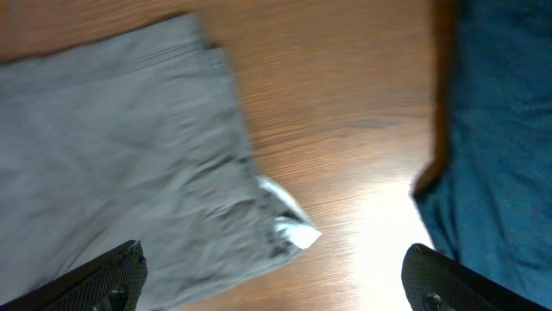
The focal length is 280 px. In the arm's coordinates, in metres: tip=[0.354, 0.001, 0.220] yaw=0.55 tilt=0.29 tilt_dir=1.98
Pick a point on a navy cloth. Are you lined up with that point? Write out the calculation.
Navy cloth: at (486, 206)
Spot straight below the gripper: (266, 155)
Error right in the image ≈ 0.251 m
Error up in the image ≈ -0.055 m
Image right, in the arm's axes = (cos(yaw), sin(yaw)) = (cos(0.55), sin(0.55)) = (0.853, 0.523)
Image up, in the arm's axes = (-sin(yaw), cos(yaw)) = (-0.523, 0.853)
Move = error right × image right + error up × image up = 0.251 × (0.853, 0.523) + (-0.055) × (-0.523, 0.853) = (0.243, 0.084) m
New position = tip + move = (0.354, 0.001) + (0.243, 0.084) = (0.597, 0.085) m
Length of the move = √(0.243² + 0.084²) = 0.257 m
Lined up (within 0.02 m)? 0.257 ≥ 0.02, so no
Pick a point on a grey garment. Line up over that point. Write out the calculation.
Grey garment: at (127, 165)
Spot straight below the gripper: (266, 155)
Error right in the image ≈ -0.160 m
Error up in the image ≈ -0.012 m
Image right, in the arm's axes = (cos(yaw), sin(yaw)) = (cos(0.55), sin(0.55)) = (0.853, 0.523)
Image up, in the arm's axes = (-sin(yaw), cos(yaw)) = (-0.523, 0.853)
Move = error right × image right + error up × image up = -0.160 × (0.853, 0.523) + (-0.012) × (-0.523, 0.853) = (-0.130, -0.094) m
New position = tip + move = (0.354, 0.001) + (-0.130, -0.094) = (0.224, -0.093) m
Length of the move = √((-0.130)² + (-0.094)²) = 0.160 m
Lined up already (within 0.02 m)? 0.160 ≥ 0.02, so no
